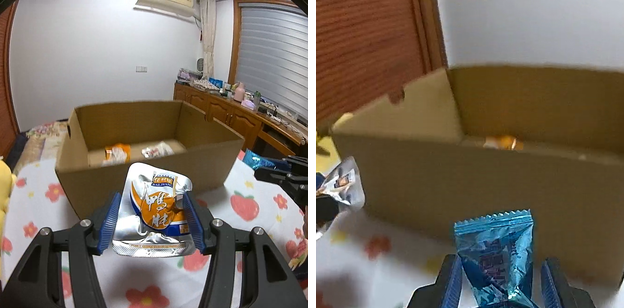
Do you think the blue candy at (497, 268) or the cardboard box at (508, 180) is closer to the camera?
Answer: blue candy
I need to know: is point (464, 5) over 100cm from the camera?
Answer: yes
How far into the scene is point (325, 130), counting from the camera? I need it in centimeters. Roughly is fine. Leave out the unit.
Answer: 77
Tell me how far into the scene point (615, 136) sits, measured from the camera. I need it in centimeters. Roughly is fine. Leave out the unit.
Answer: 35
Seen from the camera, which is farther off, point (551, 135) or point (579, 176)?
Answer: point (551, 135)
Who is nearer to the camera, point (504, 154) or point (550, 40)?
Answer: point (504, 154)
